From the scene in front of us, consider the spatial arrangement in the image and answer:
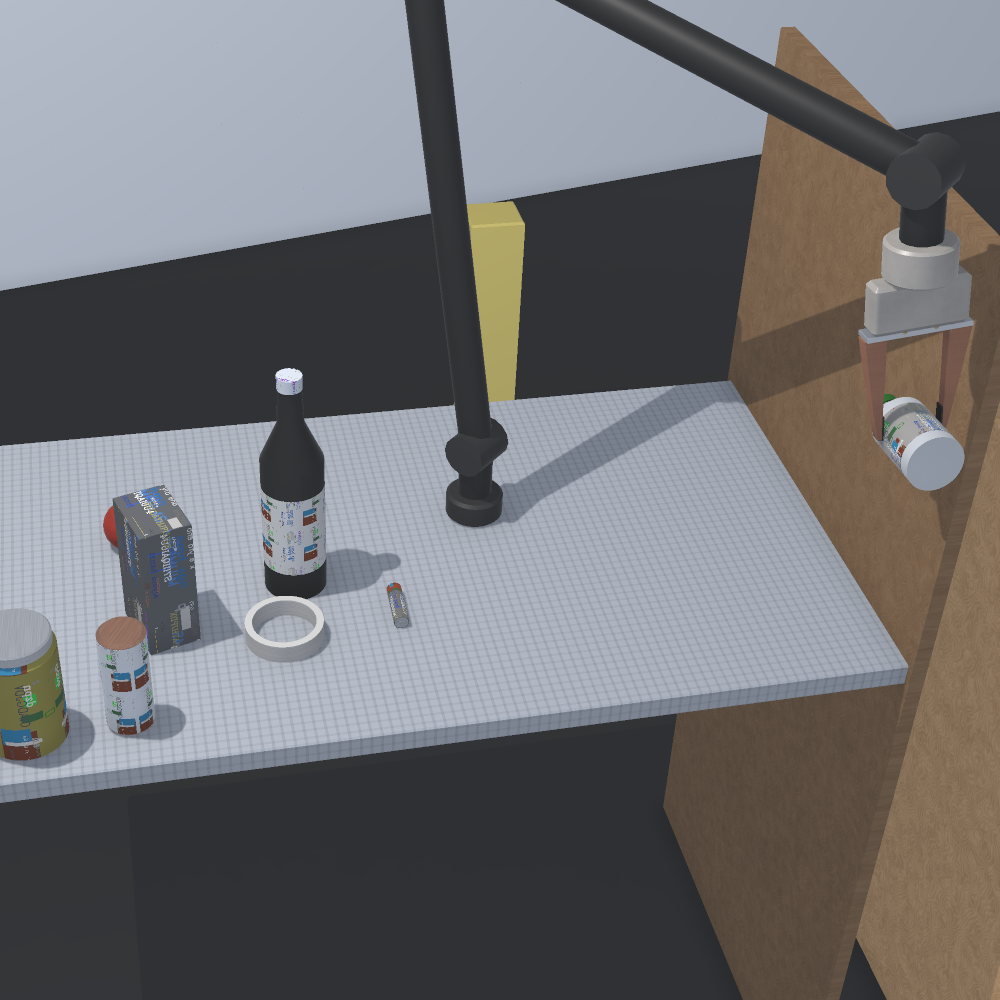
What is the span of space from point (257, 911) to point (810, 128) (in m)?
1.741

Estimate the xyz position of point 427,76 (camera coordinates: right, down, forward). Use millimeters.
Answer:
(-81, -473, 1874)

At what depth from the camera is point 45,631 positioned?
1756 mm

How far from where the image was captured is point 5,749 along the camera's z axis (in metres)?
1.795

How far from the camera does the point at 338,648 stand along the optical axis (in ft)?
6.494

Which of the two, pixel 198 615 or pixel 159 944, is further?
pixel 159 944

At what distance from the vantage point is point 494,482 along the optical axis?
7.222ft

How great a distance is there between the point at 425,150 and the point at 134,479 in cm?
62.5

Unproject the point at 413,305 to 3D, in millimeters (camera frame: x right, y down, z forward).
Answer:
(-230, -518, 4464)

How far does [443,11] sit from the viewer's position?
184.9 centimetres

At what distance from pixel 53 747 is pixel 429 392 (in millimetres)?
2395

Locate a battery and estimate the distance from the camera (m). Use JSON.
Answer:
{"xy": [397, 605], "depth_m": 2.019}

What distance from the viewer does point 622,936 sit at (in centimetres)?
281.7

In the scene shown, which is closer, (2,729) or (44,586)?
(2,729)

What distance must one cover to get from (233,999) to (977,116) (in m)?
4.160

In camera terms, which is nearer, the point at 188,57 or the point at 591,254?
the point at 188,57

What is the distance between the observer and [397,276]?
4.586 meters

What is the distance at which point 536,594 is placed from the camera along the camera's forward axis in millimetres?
2076
